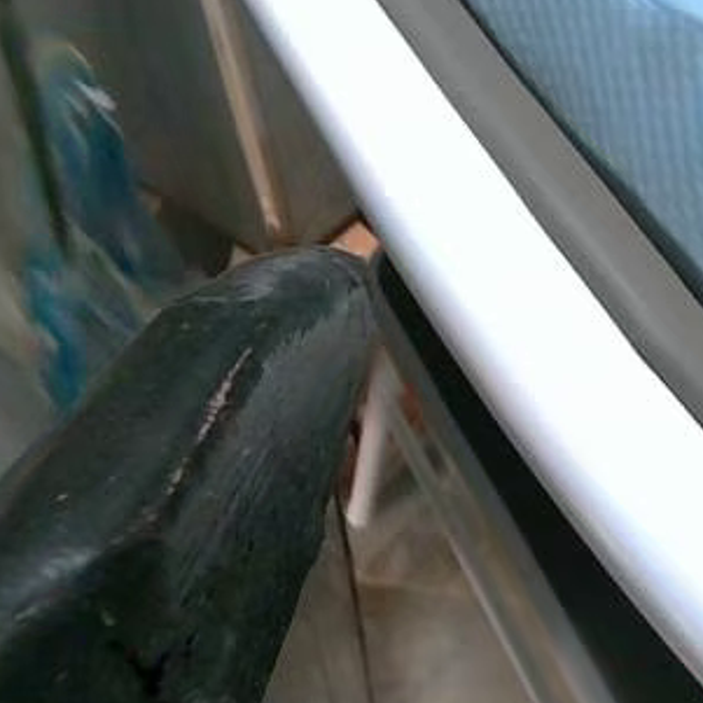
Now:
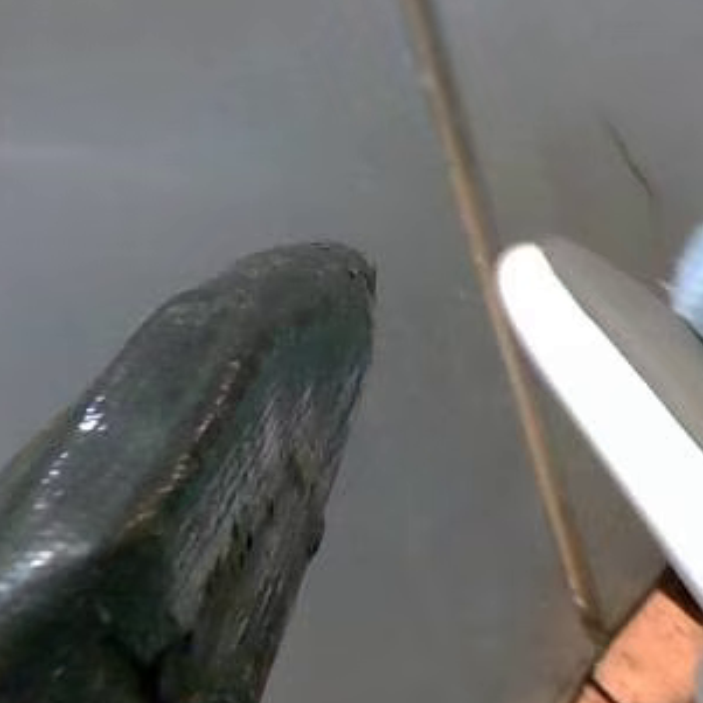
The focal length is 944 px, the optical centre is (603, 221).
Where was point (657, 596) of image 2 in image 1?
[355, 227]
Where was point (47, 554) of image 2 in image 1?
on the gripper
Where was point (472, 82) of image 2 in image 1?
out of view
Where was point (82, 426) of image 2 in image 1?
on the gripper
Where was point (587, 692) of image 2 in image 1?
hidden
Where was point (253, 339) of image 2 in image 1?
on the gripper
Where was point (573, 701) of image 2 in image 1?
hidden
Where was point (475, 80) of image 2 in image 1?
out of view
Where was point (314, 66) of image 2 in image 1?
out of view
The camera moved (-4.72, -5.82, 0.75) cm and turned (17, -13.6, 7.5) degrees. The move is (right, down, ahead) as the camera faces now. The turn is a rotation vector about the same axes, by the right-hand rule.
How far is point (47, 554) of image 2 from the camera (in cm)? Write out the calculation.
Match in image 1: it moves with the camera, so can't triangulate
Depth ≈ 5.5 cm
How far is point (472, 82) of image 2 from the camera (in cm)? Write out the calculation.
Match in image 1: out of view, so can't triangulate
Depth ≈ 51.7 cm
